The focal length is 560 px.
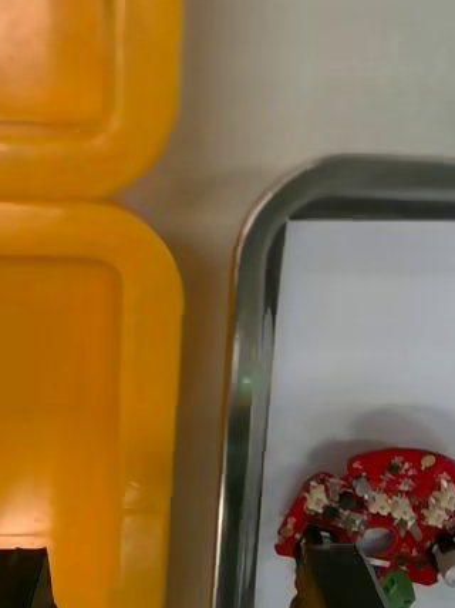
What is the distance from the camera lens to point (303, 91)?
209 millimetres

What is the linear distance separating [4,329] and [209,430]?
9.6cm

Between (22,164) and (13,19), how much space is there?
3.17 inches

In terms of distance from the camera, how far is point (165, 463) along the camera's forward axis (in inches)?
6.54

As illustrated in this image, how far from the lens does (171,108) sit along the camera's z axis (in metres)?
0.14

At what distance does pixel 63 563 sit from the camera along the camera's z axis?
0.25 m

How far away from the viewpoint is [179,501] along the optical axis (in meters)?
0.25

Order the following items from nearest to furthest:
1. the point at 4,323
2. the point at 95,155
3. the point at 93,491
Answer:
the point at 95,155 < the point at 4,323 < the point at 93,491

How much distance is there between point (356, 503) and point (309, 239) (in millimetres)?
117

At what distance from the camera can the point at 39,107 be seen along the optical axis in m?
0.19

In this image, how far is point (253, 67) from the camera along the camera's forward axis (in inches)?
8.00

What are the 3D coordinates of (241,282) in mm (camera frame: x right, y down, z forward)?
(4, -7, 194)

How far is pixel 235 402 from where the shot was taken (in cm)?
20.7

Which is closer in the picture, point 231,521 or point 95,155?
point 95,155

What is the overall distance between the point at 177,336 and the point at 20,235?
0.05 m

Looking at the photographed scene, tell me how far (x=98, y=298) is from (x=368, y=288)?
0.356 feet

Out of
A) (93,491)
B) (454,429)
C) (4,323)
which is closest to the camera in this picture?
(4,323)

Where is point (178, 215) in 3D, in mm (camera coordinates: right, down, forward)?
(-19, -34, 214)

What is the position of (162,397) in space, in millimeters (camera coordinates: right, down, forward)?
(-19, 27, 159)

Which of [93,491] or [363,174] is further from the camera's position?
[93,491]

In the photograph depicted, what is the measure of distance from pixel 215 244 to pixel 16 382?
0.319 feet

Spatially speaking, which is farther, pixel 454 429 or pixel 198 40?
pixel 454 429

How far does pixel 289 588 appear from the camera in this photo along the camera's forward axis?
0.884ft
